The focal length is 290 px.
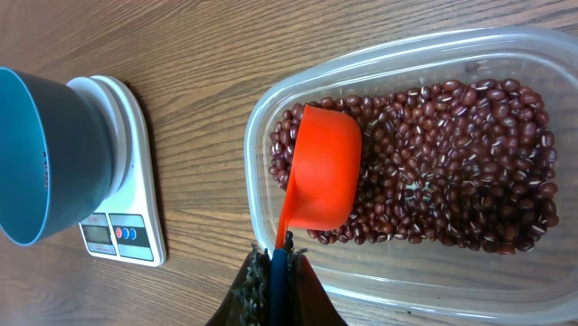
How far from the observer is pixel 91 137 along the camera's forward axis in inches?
10.57

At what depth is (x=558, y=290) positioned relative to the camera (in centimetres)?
16.4

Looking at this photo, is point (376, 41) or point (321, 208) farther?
point (376, 41)

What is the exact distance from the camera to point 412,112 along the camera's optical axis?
16.4cm

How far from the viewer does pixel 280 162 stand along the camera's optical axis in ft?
0.558

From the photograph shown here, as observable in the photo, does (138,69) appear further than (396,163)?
Yes

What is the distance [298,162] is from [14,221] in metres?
0.347

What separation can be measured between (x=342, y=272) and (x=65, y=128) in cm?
25.8

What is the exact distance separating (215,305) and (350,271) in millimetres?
157

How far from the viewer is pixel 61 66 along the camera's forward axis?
41.2 centimetres

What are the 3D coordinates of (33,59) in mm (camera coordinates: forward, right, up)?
(454, -402, 163)

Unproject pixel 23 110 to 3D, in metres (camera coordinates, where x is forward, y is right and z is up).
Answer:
(0.320, -0.295, 0.059)

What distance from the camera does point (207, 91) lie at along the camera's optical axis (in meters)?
0.279

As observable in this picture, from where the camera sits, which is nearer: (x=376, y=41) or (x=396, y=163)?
(x=396, y=163)

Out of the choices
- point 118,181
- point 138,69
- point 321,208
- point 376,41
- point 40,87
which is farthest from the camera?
point 138,69

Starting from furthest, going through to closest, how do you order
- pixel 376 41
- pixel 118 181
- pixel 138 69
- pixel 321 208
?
pixel 138 69 → pixel 118 181 → pixel 376 41 → pixel 321 208

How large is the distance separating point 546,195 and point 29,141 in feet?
1.544

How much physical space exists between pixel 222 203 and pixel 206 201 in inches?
0.83

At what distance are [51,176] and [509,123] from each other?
1.020 ft

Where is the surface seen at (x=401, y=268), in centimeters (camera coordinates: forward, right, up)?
(20.5, 7.8, -7.3)

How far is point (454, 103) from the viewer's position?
0.499ft

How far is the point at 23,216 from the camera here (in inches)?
12.27

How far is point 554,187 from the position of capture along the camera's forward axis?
133 mm
